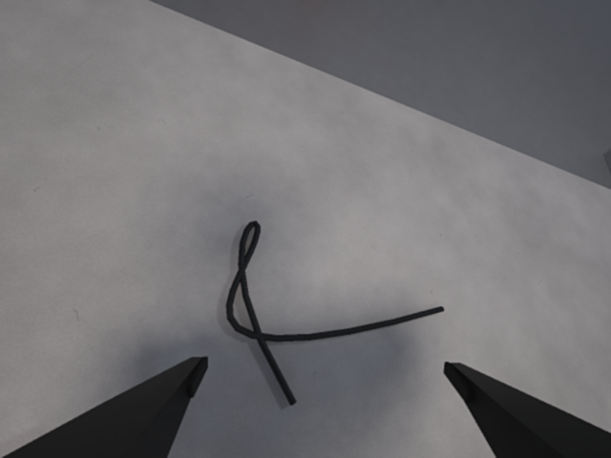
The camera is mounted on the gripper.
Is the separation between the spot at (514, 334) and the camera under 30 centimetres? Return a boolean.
true
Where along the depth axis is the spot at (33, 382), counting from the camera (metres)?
0.108
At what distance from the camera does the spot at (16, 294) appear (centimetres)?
11.7
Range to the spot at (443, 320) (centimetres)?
17.3
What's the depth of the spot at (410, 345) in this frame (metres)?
0.160
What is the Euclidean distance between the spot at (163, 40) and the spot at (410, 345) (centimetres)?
22.5
